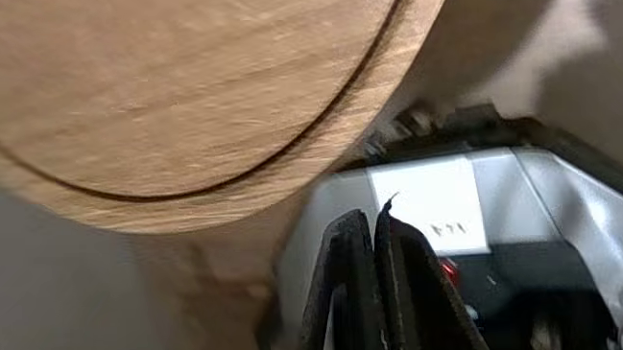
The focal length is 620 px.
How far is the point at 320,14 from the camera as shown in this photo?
0.248 meters

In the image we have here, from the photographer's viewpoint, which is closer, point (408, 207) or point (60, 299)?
point (408, 207)

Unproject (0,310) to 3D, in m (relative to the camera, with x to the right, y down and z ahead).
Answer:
(-0.481, 0.209, 0.936)

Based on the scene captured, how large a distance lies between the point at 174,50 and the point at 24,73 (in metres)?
0.103

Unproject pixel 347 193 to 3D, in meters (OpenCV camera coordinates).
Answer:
(0.040, 0.022, 0.698)

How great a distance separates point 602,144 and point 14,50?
0.660 m

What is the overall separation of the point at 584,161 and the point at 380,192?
0.668 feet

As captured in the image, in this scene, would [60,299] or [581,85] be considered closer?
[581,85]

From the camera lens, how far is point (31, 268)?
98.7 cm

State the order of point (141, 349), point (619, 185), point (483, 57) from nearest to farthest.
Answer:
point (619, 185) → point (483, 57) → point (141, 349)

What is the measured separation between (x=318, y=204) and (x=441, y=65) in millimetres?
255

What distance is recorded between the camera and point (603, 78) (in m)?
0.729

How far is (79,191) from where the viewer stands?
0.355 metres

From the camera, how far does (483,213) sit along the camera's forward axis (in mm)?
615

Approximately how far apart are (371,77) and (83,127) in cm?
17.1

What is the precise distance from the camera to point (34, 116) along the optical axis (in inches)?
13.66

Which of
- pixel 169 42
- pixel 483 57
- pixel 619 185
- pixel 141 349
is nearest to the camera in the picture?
pixel 169 42

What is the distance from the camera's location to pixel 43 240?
1.008 m

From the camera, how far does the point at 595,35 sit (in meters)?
0.715

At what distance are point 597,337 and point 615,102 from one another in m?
0.271

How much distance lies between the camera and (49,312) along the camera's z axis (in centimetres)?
101.4

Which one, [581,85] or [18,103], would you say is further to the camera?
[581,85]

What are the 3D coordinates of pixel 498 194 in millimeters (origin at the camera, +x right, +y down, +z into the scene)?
(180, 20, 602)
